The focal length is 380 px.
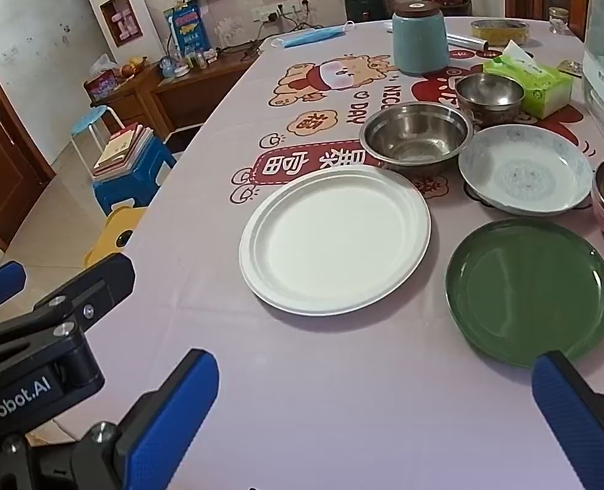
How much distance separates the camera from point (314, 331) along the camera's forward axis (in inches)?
14.70

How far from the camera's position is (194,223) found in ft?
1.794

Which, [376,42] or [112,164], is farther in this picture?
[112,164]

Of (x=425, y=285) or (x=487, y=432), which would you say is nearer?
(x=487, y=432)

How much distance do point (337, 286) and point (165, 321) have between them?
22.2 cm

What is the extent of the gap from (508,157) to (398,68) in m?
0.348

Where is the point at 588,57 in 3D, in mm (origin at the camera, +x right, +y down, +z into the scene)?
(422, -297, 396)

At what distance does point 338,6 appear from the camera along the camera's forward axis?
196.5 centimetres

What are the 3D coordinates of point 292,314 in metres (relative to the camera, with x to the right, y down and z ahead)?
(-0.011, 0.073, 0.395)

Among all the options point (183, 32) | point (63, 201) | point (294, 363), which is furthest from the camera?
point (63, 201)

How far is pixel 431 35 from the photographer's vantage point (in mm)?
588

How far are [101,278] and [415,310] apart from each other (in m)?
0.298

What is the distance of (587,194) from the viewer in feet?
1.095

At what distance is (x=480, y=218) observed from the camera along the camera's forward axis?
40.1cm

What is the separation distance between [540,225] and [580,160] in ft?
0.449

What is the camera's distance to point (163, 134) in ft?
8.059

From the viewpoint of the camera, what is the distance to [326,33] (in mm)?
921

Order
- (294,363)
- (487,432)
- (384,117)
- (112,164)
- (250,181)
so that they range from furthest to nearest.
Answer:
(112,164)
(250,181)
(384,117)
(294,363)
(487,432)

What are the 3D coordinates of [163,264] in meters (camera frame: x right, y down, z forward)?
(-0.201, 0.027, 0.512)

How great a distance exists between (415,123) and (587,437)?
50.8 centimetres

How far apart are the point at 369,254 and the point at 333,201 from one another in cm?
10.4

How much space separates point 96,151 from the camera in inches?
110.83
